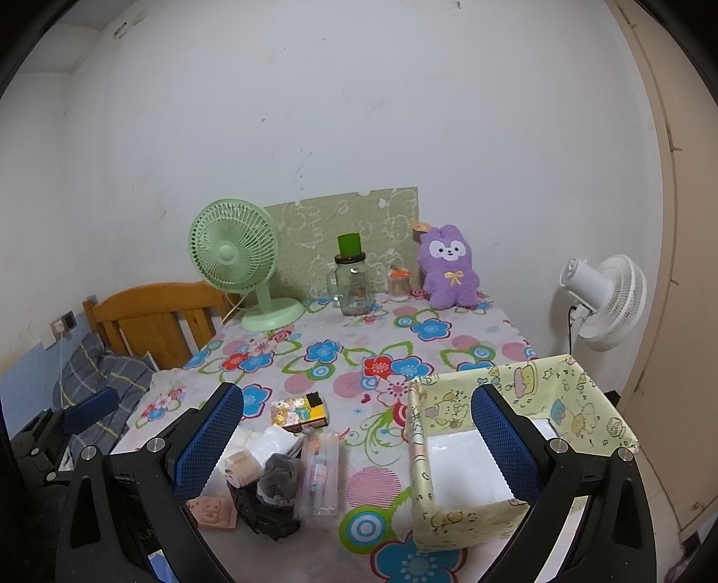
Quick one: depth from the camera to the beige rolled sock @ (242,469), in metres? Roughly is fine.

Estimated at 0.22 metres.

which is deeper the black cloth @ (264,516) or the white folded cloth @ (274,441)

It's the white folded cloth.

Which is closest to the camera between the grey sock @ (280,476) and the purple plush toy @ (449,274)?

Looks like the grey sock.

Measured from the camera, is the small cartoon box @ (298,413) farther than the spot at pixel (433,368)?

No

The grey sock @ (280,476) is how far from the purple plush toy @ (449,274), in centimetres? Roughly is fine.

Looks like 54 centimetres.

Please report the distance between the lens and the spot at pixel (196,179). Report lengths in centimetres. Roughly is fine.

It's 67 centimetres away.

